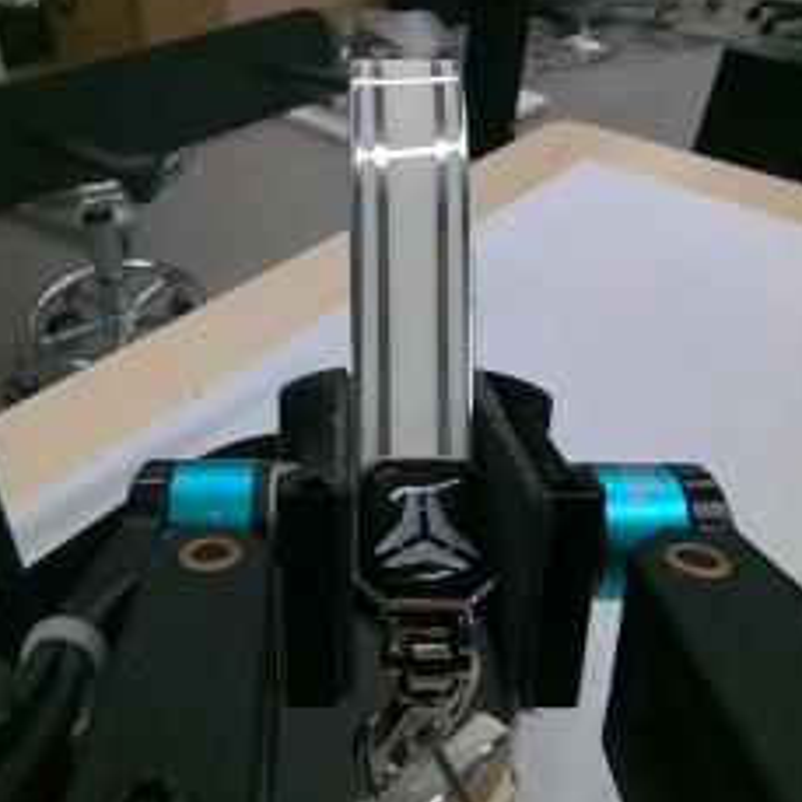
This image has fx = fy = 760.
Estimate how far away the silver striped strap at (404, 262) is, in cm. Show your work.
True size ≈ 1.5 cm
Opposite edges: (351, 262), (471, 262)
Size in pixels = 471 - 351 = 120 px
Distance = focal length · true size / size in pixels = 760 · 1.5 / 120 = 9.5 cm
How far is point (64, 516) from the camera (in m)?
0.33
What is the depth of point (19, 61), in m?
2.13
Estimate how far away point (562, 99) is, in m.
2.57
